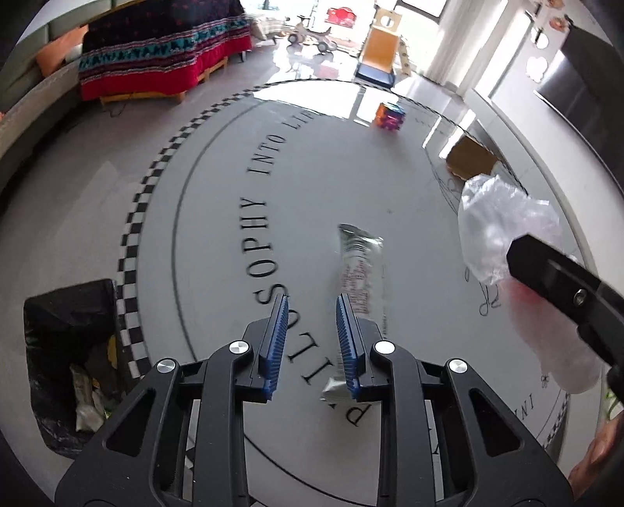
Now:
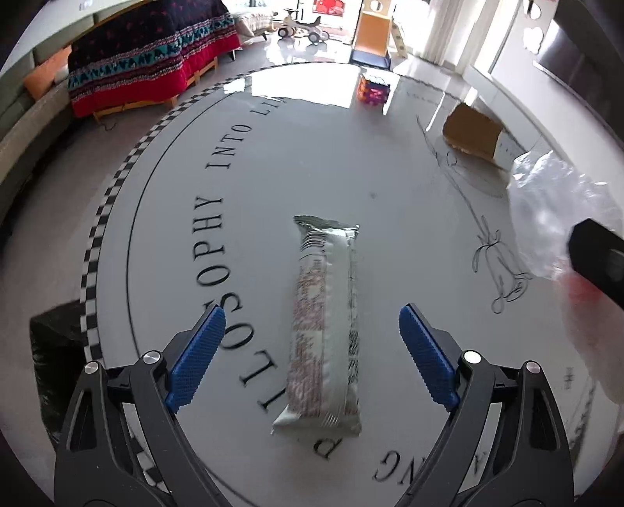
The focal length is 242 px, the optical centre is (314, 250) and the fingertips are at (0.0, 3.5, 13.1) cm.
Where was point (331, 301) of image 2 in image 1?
[371, 293]
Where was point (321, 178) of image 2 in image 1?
[350, 194]
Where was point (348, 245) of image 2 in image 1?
[380, 252]
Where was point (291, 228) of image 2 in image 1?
[330, 232]
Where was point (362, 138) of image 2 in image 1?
[379, 160]
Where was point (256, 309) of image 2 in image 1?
[301, 298]
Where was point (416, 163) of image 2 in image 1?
[422, 186]
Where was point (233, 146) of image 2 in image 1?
[270, 155]
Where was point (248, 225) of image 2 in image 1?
[290, 227]
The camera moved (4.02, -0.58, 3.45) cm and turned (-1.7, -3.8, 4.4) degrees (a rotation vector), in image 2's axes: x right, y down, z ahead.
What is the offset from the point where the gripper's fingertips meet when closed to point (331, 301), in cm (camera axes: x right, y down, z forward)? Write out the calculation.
Same point in image 1: (371, 293)
Lens distortion: small
With the camera's turn undone = (371, 293) rotated by (1.7, 3.8, -4.4) degrees = (391, 281)
Shift in x = 391 - 331 = 60 px
Pixels from centre = 391 - 314 = 77 px
Depth = (focal length * move right - pixels from centre * move ahead) / shift = (242 * 4.02 - 77 * 3.45) / 60 = (972.84 - 265.65) / 60 = 707.19 / 60 = 11.8 cm
Right of the camera = (x - centre x) * depth / focal length = (331 - 314) * 11.8 / 242 = 0.8 cm
Down from the camera = (y - centre y) * depth / focal length = (301 - 250) * 11.8 / 242 = 2.5 cm
Offset = (right, down, depth) - fingertips = (0.8, 2.5, 11.8) - (0.0, 3.5, 13.1) = (0.8, -1.0, -1.3) cm
Would closing now pinch that exact spot? maybe
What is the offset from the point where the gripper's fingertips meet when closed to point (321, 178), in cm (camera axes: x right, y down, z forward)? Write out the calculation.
Same point in image 1: (350, 194)
Lens distortion: small
With the camera's turn undone = (350, 194) rotated by (1.7, 3.8, -4.4) degrees = (362, 182)
Shift in x = 362 - 321 = 41 px
Pixels from centre = 362 - 314 = 48 px
Depth = (focal length * move right - pixels from centre * move ahead) / shift = (242 * 4.02 - 48 * 3.45) / 41 = (972.84 - 165.6) / 41 = 807.24 / 41 = 19.7 cm
Right of the camera: about 0.7 cm
Down from the camera: about -6.0 cm
Offset = (right, down, depth) - fingertips = (0.7, -6.0, 19.7) - (0.0, 3.5, 13.1) = (0.7, -9.5, 6.6) cm
Would closing now pinch that exact spot? no
